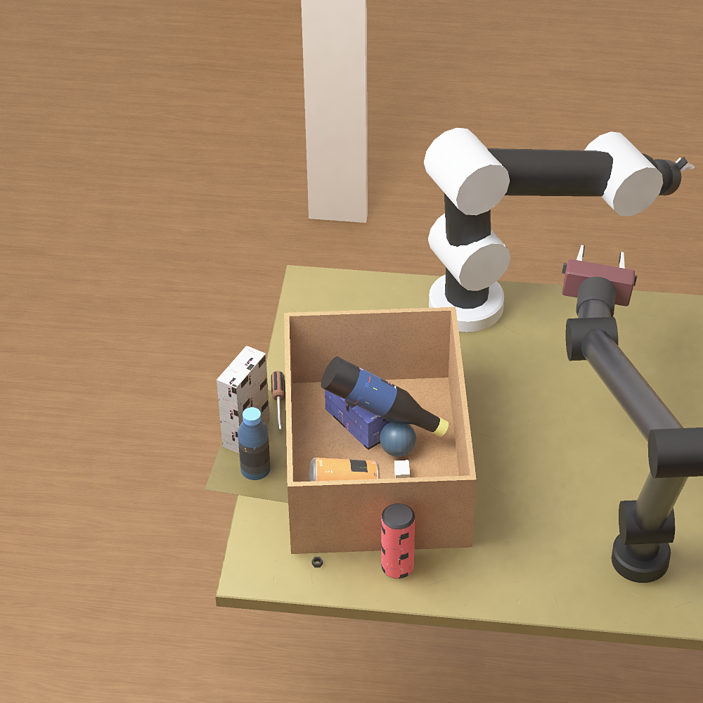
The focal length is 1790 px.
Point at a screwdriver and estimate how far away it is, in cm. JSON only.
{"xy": [278, 391], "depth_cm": 318.5}
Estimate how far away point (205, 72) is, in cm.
515.8
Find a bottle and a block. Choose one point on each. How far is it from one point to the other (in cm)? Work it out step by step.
Bottle: pixel (378, 396), depth ≈ 301.3 cm
Block: pixel (401, 469), depth ≈ 305.0 cm
Difference across the image ≈ 13.1 cm
Depth difference = 305.0 − 301.3 = 3.7 cm
Distance = √(difference across the image² + depth difference²) = √(13.1² + 3.7²) = 13.6 cm
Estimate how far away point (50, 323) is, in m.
4.42
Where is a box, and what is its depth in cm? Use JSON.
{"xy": [242, 393], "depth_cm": 302.0}
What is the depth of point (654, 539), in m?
2.84
